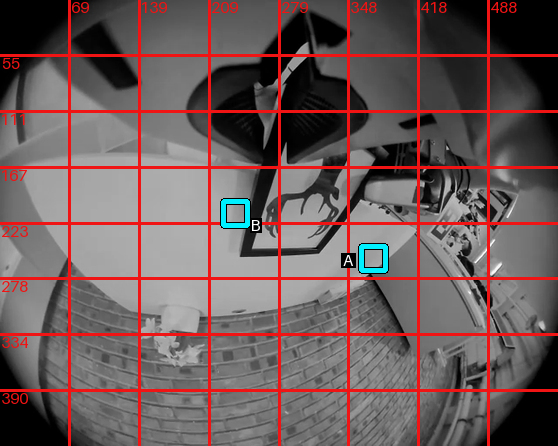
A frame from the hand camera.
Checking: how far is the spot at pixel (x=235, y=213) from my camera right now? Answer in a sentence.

Seen from the camera, the spot at pixel (x=235, y=213) lies at a depth of 16.1 cm.

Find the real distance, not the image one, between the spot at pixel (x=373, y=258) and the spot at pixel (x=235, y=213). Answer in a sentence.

As the crow flies, the spot at pixel (x=373, y=258) to the spot at pixel (x=235, y=213) is 57.7 cm.

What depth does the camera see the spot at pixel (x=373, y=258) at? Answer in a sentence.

The distance from the camera to the spot at pixel (x=373, y=258) is 46.4 cm.

